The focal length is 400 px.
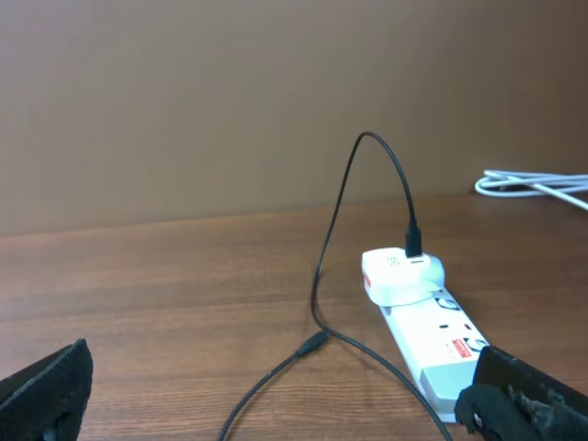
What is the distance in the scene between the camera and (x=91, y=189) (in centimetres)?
61.1

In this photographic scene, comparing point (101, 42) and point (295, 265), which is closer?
point (295, 265)

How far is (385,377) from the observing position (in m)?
0.320

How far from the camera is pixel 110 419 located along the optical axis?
0.994 ft

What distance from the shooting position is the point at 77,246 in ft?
1.899

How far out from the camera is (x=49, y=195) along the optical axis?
612mm

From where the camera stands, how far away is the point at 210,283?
18.33 inches

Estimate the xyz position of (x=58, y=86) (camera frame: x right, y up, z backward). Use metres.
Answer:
(-0.331, 0.188, -0.543)

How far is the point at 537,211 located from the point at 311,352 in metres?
0.405

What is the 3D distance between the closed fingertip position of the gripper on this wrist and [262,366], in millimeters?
264

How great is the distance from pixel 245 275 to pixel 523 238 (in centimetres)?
34.6

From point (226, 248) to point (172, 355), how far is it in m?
0.201

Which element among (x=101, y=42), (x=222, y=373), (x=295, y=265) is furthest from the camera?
(x=101, y=42)

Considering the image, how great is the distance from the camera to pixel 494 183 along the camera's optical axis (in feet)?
2.024

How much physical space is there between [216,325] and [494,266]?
12.23 inches

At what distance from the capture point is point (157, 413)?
30.5 centimetres

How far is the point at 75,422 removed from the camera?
0.087 meters

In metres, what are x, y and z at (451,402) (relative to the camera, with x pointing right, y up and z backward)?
(0.108, -0.125, -0.274)

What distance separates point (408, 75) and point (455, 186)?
19.6 centimetres

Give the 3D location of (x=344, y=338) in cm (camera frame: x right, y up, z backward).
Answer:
(4.6, -10.7, -35.9)

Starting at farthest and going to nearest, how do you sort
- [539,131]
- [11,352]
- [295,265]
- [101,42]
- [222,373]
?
[539,131], [101,42], [295,265], [11,352], [222,373]

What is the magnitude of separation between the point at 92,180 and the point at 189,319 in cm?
32.9

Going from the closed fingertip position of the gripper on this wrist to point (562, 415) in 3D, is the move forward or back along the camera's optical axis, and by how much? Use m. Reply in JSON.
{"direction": "back", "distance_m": 0.028}

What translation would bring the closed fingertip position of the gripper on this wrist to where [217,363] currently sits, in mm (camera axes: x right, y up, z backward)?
(-65, -91, -253)

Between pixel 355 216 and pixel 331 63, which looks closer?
pixel 331 63

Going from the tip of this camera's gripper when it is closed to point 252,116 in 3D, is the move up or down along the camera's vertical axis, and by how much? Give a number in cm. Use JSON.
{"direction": "up", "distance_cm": 18.5}

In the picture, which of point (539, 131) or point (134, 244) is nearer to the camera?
point (134, 244)
